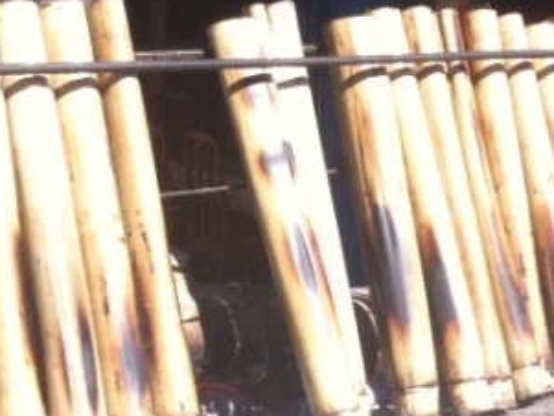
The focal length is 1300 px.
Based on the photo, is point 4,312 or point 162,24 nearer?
point 4,312

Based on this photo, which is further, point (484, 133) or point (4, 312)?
point (484, 133)

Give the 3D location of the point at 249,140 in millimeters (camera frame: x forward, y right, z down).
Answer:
(2804, -60, -145)

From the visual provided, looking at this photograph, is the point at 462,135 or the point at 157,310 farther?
the point at 462,135

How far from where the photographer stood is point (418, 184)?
297 cm

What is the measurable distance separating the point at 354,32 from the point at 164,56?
0.44 meters

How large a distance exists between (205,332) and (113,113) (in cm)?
76

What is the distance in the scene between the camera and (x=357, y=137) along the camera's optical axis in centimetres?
295

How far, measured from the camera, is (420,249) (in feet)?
9.70

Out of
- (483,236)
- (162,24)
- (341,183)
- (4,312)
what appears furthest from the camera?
(162,24)

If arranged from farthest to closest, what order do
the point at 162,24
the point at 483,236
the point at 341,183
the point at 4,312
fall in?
the point at 162,24, the point at 341,183, the point at 483,236, the point at 4,312

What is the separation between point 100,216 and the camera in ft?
8.46

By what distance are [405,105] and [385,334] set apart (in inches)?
20.6

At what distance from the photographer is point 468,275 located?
9.87 ft

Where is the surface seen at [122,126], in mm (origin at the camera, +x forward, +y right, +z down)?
(2674, -319, -169)

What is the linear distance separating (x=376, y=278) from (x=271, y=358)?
1.69 ft

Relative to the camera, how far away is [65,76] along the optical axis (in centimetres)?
261

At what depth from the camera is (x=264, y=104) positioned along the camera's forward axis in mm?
2837

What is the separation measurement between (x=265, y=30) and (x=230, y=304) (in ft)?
2.65

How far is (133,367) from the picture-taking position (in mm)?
2544

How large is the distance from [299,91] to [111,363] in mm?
793

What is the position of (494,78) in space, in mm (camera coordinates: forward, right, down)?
(3161, 529, -316)

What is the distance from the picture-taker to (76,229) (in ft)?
8.41
